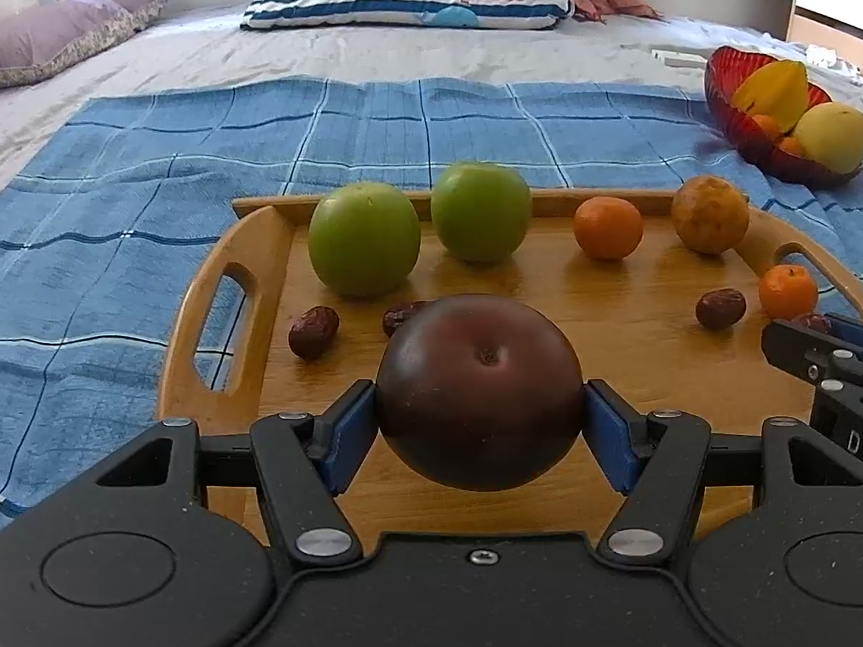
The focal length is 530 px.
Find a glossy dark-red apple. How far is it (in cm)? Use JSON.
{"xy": [479, 390], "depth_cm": 12.9}
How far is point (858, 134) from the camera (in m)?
0.435
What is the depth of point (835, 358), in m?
0.142
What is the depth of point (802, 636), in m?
0.038
